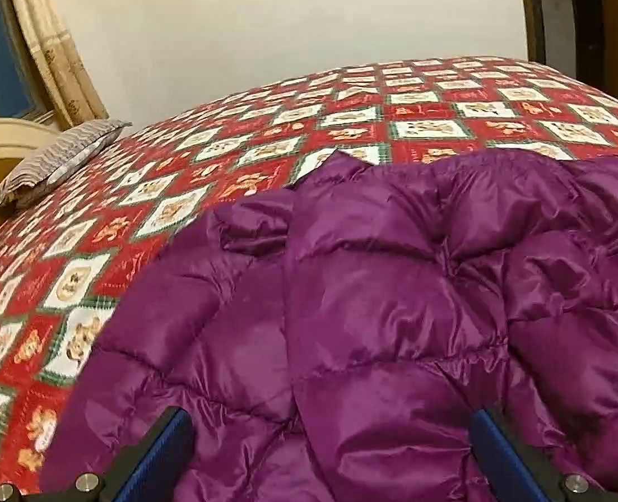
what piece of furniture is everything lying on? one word bed
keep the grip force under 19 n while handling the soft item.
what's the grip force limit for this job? under 19 n
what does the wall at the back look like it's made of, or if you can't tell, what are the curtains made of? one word fabric
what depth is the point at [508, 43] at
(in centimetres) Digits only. 153.6
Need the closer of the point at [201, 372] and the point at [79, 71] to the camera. point at [201, 372]
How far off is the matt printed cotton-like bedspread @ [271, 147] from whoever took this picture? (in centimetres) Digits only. 43.1
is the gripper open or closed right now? it's open
